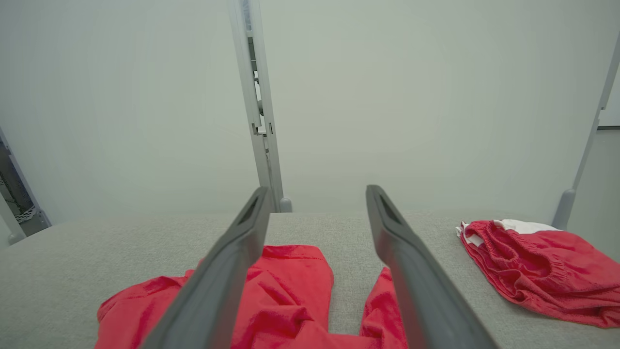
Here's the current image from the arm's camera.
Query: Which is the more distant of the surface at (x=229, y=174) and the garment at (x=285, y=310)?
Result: The surface at (x=229, y=174).
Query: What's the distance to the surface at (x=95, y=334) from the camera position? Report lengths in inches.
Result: 9.8 in.
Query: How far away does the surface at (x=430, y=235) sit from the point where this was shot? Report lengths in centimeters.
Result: 37.4 cm.
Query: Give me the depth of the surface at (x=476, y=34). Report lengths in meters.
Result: 0.605 m.
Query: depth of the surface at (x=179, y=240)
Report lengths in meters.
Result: 0.410 m.
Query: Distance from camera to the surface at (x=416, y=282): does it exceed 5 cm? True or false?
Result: True.
